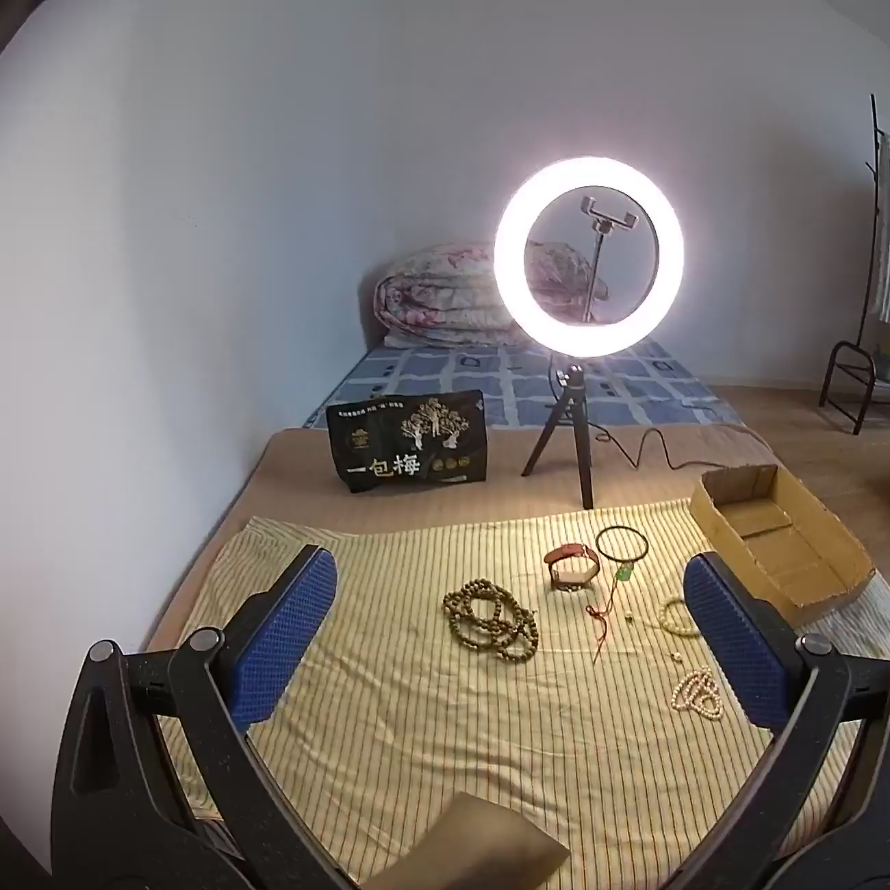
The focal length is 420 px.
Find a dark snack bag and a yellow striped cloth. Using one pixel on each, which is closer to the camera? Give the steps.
Dark snack bag: pixel (391, 437), depth ≈ 60.1 cm
Yellow striped cloth: pixel (391, 718), depth ≈ 31.4 cm
Compare the depths: 31.4 < 60.1
Closer to the camera: yellow striped cloth
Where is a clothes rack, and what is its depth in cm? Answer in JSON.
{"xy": [867, 375], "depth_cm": 148.6}
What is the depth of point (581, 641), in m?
0.395
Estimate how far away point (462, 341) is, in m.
1.337
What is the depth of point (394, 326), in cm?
129.1
